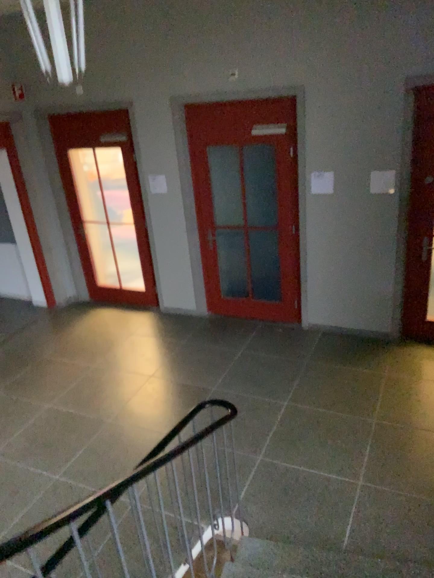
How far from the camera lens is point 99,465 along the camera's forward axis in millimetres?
3676

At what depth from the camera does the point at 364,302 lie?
4.91m

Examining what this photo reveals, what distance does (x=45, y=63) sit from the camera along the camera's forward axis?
277 cm

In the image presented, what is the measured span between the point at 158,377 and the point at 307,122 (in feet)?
9.16

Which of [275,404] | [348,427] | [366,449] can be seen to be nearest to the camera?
[366,449]

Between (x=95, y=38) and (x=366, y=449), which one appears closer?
(x=366, y=449)

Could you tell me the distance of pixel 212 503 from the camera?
2.98m

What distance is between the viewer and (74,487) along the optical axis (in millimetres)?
3490

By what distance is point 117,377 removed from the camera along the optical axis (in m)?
4.79

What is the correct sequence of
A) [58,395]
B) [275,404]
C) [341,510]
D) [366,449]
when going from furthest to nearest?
[58,395] → [275,404] → [366,449] → [341,510]

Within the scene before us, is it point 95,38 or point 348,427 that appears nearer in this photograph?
point 348,427

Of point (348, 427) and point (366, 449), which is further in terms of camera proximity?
point (348, 427)

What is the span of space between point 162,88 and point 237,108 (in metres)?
0.82

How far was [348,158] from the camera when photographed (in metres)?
4.43

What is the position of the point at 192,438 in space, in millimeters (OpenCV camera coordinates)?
(-108, 703, 2189)

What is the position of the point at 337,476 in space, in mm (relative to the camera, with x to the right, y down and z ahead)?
(843, 1353, 3377)

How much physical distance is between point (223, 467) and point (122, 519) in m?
0.69

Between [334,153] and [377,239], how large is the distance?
0.91 metres

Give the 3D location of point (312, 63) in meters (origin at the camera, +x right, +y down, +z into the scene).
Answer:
(0.84, -1.93, 4.25)

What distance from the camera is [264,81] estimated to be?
4.46 meters

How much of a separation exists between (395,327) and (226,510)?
2714 millimetres

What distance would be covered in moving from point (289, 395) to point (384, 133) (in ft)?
7.99

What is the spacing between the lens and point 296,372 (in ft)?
14.9
